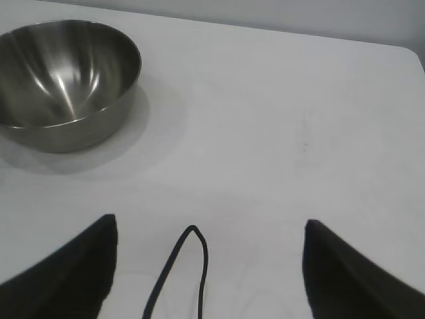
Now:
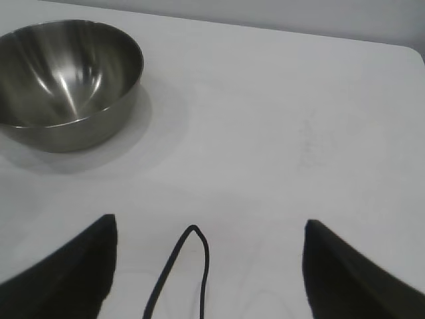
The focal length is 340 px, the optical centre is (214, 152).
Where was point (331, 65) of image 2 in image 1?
[328, 65]
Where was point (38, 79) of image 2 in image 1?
[36, 79]
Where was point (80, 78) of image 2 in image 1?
[77, 79]
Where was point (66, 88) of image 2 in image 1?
[63, 88]
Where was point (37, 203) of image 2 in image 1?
[35, 204]
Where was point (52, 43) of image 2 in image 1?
[50, 43]
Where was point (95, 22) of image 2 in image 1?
[93, 23]
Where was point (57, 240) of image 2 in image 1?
[55, 241]
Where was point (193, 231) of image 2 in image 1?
[192, 231]
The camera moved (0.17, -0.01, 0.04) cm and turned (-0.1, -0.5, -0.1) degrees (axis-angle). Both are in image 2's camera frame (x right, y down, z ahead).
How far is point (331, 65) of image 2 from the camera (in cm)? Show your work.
In image 1: (328, 65)
Lens distortion: small
Corrected for the turn = (328, 65) rotated by (0.1, 0.5, 0.1) degrees = (332, 64)
Disparity in x = 332 − 331 = 1 px, too small to triangulate
Depth by eye ≈ 59.1 cm
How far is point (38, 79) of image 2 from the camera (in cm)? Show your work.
In image 1: (36, 79)
Lens distortion: small
Corrected for the turn = (36, 79) rotated by (0.1, 0.5, 0.1) degrees = (40, 78)
Disparity in x = 40 − 38 = 2 px, too small to triangulate
Depth by eye ≈ 46.8 cm
